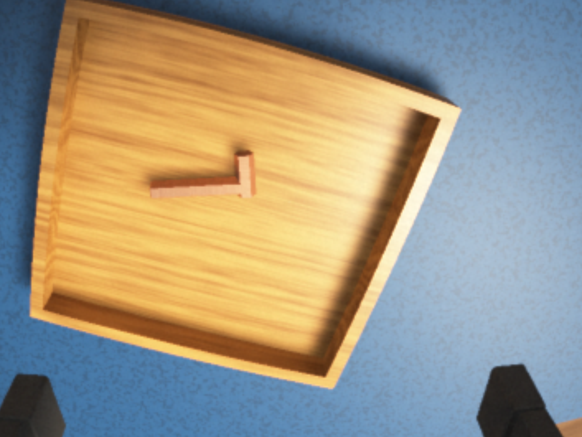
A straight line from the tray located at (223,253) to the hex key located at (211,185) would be 33 mm long.
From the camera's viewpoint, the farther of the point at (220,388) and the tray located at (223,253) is the point at (220,388).
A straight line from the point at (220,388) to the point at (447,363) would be 114 mm long.
